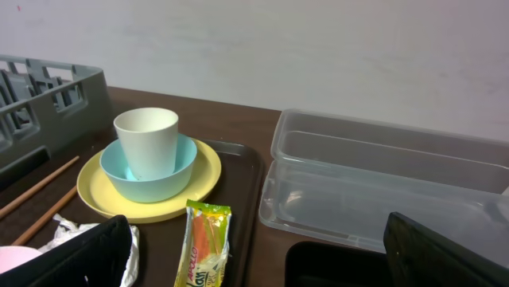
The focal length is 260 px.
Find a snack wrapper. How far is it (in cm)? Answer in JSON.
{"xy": [203, 256], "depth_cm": 25.0}
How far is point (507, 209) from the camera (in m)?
0.24
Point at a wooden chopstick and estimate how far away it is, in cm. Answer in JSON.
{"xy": [66, 166], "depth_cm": 37.0}
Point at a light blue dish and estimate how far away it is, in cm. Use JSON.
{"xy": [145, 191], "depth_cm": 30.2}
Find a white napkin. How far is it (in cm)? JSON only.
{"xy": [67, 229], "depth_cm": 26.7}
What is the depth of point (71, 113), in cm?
40.0
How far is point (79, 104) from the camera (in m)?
0.41
